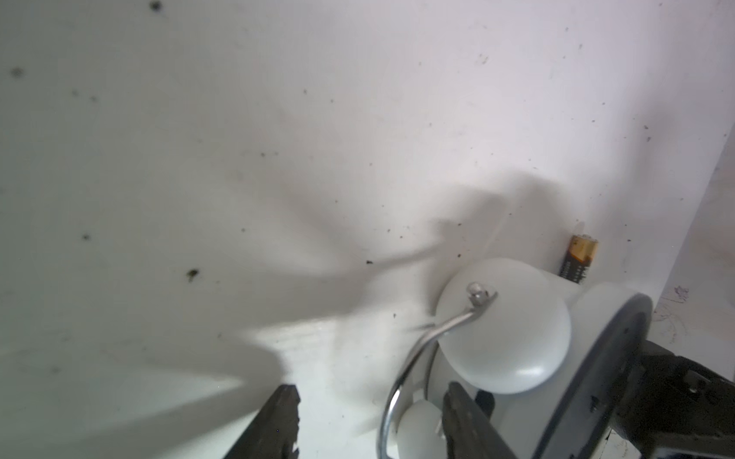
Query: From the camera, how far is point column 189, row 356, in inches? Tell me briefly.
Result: In this image, the depth of point column 189, row 356 is roughly 3.2 in.
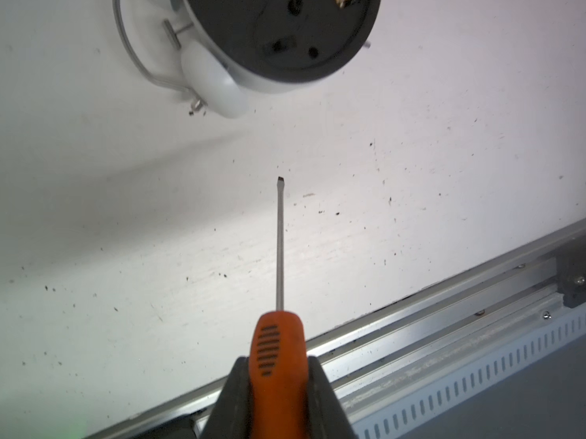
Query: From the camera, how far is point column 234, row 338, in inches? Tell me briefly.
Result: In this image, the depth of point column 234, row 338 is roughly 8.6 in.
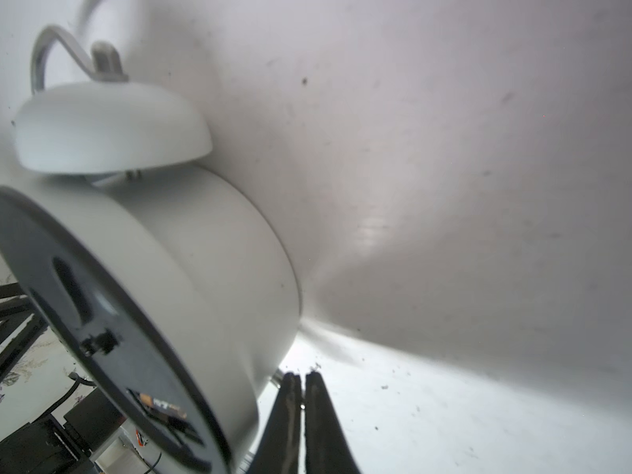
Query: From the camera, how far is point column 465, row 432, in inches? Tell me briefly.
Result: In this image, the depth of point column 465, row 432 is roughly 3.9 in.
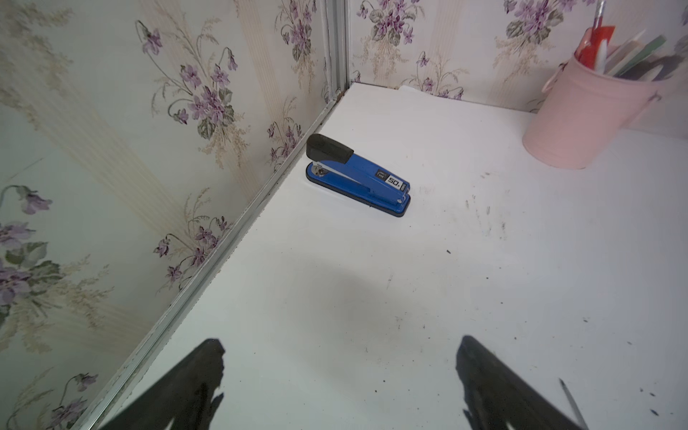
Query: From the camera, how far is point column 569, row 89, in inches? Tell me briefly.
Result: In this image, the depth of point column 569, row 89 is roughly 11.6 in.
